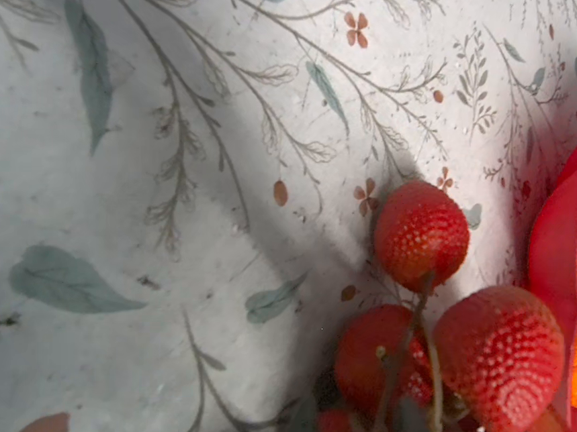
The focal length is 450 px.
<question>Not the pixel distance, the real one: how far is the spot at pixel 158,204 from the spot at pixel 93,270? A rough figure will do. Answer in a sentence.</question>
<answer>The Euclidean distance from the spot at pixel 158,204 to the spot at pixel 93,270 measures 22 millimeters.</answer>
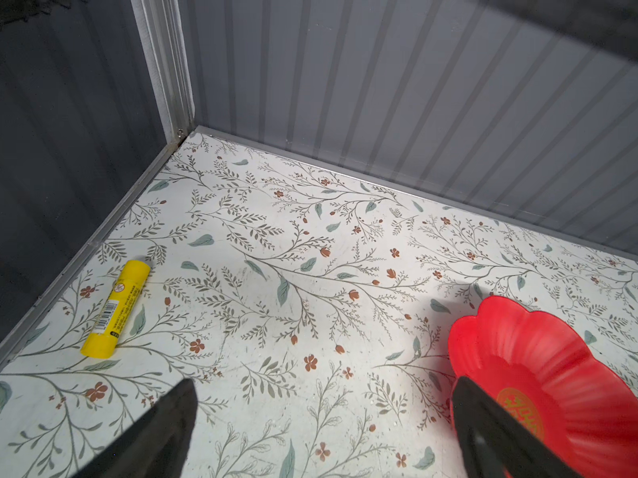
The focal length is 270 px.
<question>Not the pixel distance, the real one: how far is the spot at pixel 274,246 from the spot at pixel 605,203? A rough figure will do. Answer in a sentence.</question>
<answer>The Euclidean distance from the spot at pixel 274,246 to the spot at pixel 605,203 measures 651 millimeters.</answer>
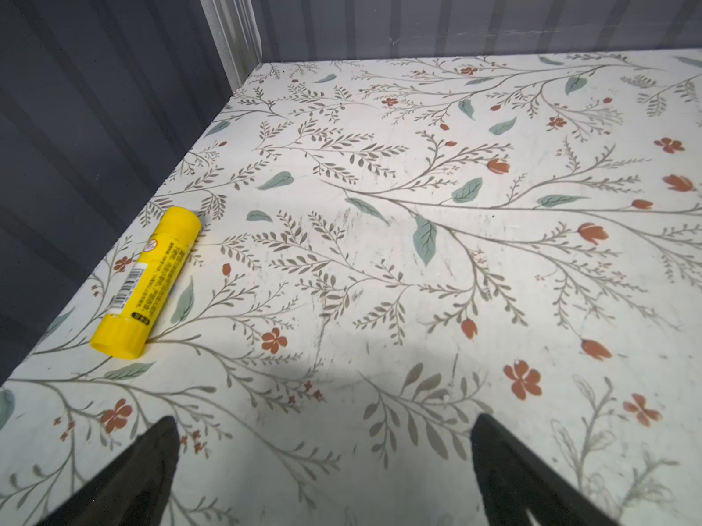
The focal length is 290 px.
<question>Not the pixel distance, the real one: how far is the spot at pixel 325,278 from the spot at pixel 172,370? A rough figure will do. Answer in a sentence.</question>
<answer>The Euclidean distance from the spot at pixel 325,278 to the spot at pixel 172,370 measures 102 millimeters.</answer>
